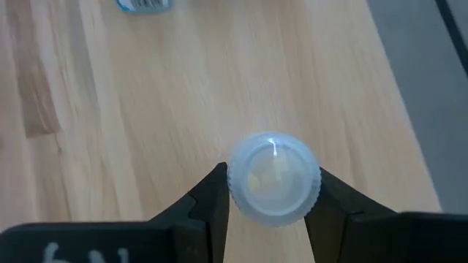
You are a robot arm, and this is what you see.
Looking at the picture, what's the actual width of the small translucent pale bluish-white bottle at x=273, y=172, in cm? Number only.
3.1

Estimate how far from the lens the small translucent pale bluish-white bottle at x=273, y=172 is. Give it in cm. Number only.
7.4

